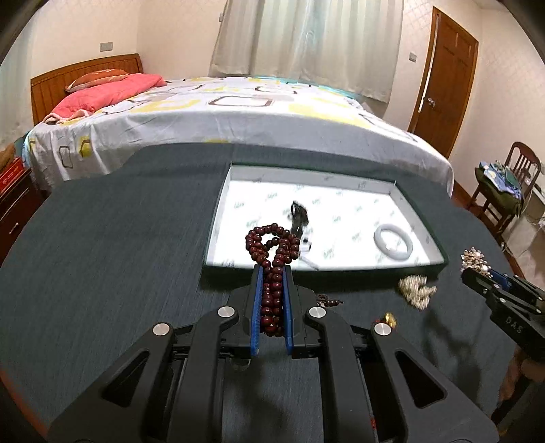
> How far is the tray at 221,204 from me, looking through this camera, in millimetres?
around 281 millimetres
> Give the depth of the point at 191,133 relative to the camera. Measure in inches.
around 20.6 inches
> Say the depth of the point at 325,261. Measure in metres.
around 0.246 metres
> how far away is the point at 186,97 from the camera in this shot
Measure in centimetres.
around 69.2 centimetres
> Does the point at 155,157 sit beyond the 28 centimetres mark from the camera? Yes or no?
yes
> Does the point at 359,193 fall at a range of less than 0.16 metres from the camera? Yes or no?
no
